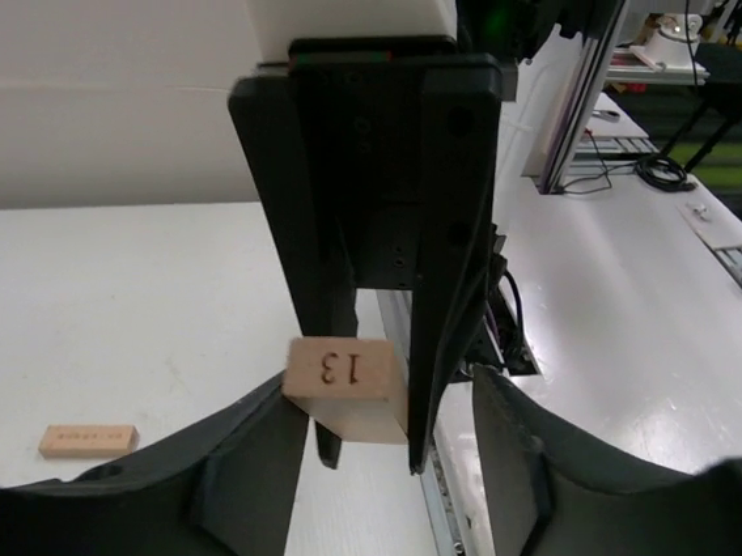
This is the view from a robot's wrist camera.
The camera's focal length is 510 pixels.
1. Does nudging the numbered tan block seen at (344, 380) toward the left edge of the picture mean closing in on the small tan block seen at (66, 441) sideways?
yes
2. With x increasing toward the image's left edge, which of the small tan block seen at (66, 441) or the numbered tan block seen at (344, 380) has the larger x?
the small tan block
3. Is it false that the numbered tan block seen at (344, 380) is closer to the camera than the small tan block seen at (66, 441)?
no
